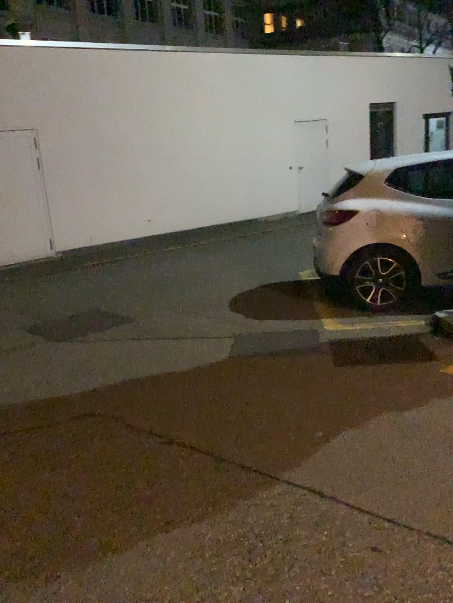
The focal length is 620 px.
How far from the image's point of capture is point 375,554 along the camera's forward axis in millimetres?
2279

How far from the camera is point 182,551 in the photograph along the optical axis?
2.42 m

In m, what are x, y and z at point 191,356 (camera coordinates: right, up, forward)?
(-0.26, -0.41, 4.65)

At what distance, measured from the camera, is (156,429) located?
352cm

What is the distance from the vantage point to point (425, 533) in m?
2.36

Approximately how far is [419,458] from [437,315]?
6.70ft

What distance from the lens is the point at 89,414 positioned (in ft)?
12.6

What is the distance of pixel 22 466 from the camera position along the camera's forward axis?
3.23m

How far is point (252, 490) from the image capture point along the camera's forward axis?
280 cm

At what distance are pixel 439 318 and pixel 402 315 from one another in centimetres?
32

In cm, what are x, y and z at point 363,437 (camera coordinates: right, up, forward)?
(70, -69, 317)

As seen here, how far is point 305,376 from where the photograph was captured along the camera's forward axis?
13.4 feet

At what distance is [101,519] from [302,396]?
1.50 meters

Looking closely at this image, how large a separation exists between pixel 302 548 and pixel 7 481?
5.06 feet

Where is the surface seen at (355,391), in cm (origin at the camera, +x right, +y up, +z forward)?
(78, -54, 377)

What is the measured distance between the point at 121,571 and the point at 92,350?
9.12ft

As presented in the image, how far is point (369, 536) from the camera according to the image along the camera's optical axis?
2.38m
